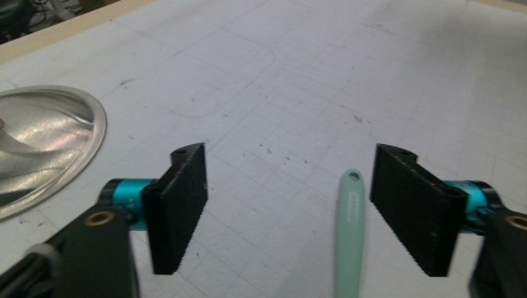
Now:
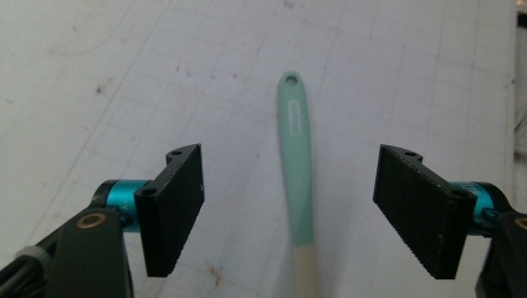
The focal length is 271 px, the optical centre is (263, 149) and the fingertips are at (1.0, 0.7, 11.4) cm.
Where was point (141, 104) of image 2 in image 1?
[225, 164]
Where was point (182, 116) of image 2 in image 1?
[256, 181]
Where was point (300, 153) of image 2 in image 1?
[353, 239]
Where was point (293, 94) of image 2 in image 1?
[354, 188]
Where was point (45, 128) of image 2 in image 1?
[148, 162]
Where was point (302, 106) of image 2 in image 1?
[361, 199]
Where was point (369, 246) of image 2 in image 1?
out of view
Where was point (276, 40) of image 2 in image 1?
[345, 142]
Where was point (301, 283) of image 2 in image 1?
out of view
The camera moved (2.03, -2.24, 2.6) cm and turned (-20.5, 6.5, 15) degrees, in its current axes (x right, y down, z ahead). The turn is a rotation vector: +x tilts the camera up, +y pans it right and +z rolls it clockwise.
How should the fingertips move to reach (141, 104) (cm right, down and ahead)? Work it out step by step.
Same point in image 1: (225, 164)
Lens distortion: small
Without the rotation = (225, 164) rotated by (20.5, -6.5, -15) degrees = (183, 79)
Shift in x = 183 - 141 = 42 px
Pixels from centre = 183 - 263 = -80 px
Depth = (focal length * move right - pixels from centre * move ahead) / shift = (271 * 2.03 - (-80) * 2.6) / 42 = (550.13 - (-208)) / 42 = 758.13 / 42 = 18.1 cm
Right of the camera = (x - centre x) * depth / focal length = (141 - 263) * 18.1 / 271 = -8.1 cm
Down from the camera = (y - centre y) * depth / focal length = (104 - 149) * 18.1 / 271 = -3.0 cm
From the fingertips = (right, down, depth) - fingertips = (-8.1, -3.0, 18.1) - (1.0, 0.7, 11.4) = (-9.1, -3.7, 6.7) cm
Between the fingers? no
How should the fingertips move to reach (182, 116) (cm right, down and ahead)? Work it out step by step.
Same point in image 1: (256, 181)
Lens distortion: small
Without the rotation = (256, 181) rotated by (20.5, -6.5, -15) degrees = (220, 88)
Shift in x = 220 - 182 = 38 px
Pixels from centre = 220 - 263 = -43 px
Depth = (focal length * move right - pixels from centre * move ahead) / shift = (271 * 2.03 - (-43) * 2.6) / 38 = (550.13 - (-111.8)) / 38 = 661.93 / 38 = 17.4 cm
Right of the camera = (x - centre x) * depth / focal length = (182 - 263) * 17.4 / 271 = -5.2 cm
Down from the camera = (y - centre y) * depth / focal length = (116 - 149) * 17.4 / 271 = -2.1 cm
From the fingertips = (right, down, depth) - fingertips = (-5.2, -2.1, 17.4) - (1.0, 0.7, 11.4) = (-6.2, -2.8, 6.0) cm
Between the fingers? no
